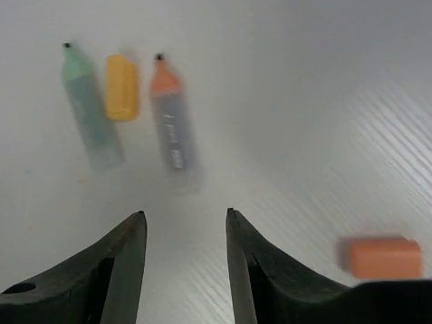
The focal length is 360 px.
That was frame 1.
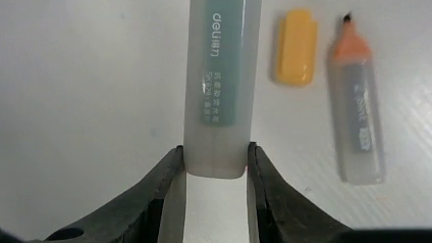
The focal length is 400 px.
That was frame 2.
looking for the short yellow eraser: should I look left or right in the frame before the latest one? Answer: left
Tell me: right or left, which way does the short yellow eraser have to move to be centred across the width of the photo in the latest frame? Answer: left
